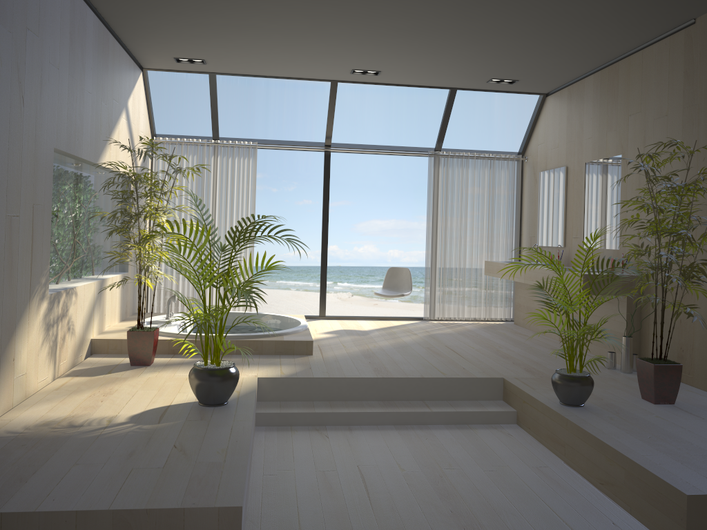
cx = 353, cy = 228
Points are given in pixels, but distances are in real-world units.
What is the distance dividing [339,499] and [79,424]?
1418 millimetres

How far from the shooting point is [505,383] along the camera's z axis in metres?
4.56

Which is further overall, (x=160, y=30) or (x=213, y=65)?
(x=213, y=65)

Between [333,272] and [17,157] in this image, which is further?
[333,272]

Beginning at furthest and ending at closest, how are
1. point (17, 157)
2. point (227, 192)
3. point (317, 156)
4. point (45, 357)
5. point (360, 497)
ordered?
point (317, 156)
point (227, 192)
point (45, 357)
point (17, 157)
point (360, 497)

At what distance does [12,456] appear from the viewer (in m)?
2.75

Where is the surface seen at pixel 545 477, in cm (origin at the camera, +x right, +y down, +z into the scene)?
(106, 138, 337)

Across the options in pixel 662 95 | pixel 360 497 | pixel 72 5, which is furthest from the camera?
pixel 662 95

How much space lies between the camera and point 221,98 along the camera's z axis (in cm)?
1708

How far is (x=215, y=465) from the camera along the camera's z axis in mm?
2716

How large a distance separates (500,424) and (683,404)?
3.91 feet

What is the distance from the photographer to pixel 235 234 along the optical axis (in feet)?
12.3

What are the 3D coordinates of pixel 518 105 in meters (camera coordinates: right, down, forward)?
(4.69, -3.49, 17.42)

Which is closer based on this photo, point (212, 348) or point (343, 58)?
point (212, 348)

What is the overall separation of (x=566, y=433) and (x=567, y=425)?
5cm

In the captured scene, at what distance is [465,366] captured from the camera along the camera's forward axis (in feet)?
16.4

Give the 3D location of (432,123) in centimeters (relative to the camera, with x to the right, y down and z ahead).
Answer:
(230, -304, 1775)

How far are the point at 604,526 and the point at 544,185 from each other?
15.6ft

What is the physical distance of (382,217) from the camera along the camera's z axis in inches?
701

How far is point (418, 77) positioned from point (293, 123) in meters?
11.4

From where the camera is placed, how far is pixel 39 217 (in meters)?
3.83

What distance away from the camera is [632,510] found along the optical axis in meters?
2.93

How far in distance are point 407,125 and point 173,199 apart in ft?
38.0
